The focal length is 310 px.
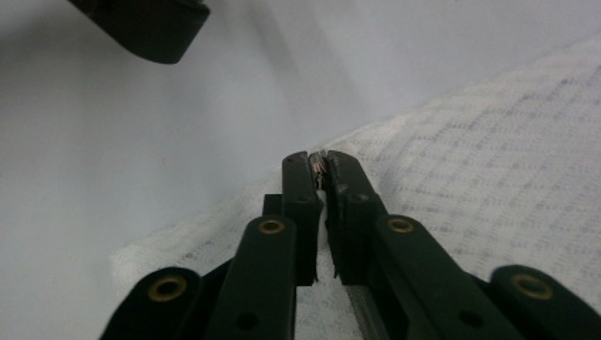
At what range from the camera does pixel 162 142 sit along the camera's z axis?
0.449ft

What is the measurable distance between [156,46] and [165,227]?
0.070 meters

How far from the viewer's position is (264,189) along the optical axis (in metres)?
0.114

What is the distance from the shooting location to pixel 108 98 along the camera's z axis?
15.8 centimetres

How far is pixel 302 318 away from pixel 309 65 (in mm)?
101

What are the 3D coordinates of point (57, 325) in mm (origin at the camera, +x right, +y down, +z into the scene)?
(-89, 57, 113)

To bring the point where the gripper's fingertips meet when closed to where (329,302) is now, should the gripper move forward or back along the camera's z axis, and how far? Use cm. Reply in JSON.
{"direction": "back", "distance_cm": 2.3}

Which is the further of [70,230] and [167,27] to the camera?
[70,230]

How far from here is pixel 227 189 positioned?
0.119 m

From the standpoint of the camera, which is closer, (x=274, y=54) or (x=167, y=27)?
(x=167, y=27)

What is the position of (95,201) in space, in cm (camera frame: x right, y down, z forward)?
(-8.8, 1.4, 13.2)

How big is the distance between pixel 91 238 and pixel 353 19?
148 millimetres

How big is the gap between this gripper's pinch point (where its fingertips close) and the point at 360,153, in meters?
0.018

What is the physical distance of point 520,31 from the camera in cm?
11.8

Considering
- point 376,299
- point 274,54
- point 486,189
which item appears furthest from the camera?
point 274,54

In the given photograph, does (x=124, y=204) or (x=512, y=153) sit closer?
(x=512, y=153)

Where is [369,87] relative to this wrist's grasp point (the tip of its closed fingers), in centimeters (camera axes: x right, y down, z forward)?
(1.9, -4.0, 1.2)

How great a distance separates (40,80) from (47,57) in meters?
0.018

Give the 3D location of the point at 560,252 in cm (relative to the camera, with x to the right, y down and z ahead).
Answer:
(7.3, 2.3, 8.6)

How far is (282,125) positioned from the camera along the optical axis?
0.126 metres

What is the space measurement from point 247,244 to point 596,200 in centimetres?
9.9

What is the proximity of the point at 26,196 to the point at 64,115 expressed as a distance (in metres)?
0.045

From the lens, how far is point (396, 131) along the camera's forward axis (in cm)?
11.3

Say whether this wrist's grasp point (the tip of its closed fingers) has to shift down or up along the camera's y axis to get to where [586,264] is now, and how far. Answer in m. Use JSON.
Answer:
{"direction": "down", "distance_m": 0.019}

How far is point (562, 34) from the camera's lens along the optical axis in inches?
4.49

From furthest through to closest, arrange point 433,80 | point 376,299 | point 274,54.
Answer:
point 274,54, point 433,80, point 376,299

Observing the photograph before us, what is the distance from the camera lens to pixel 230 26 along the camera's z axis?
15.9 centimetres
